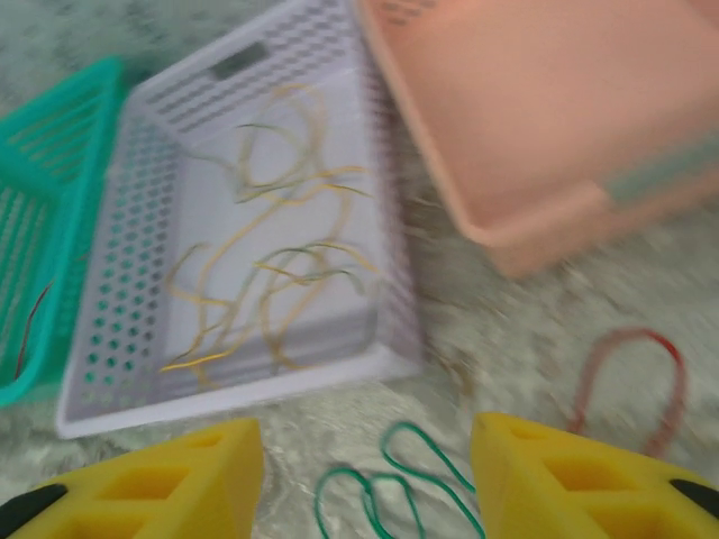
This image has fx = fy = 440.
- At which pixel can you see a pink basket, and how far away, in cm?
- (539, 112), 32.1 cm
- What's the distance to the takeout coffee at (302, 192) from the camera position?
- I can't tell, because I don't see any takeout coffee.
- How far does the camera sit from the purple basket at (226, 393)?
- It's about 24.6 cm away.
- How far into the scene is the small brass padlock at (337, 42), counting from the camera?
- I can't tell, because I don't see any small brass padlock.
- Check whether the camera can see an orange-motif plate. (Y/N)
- N
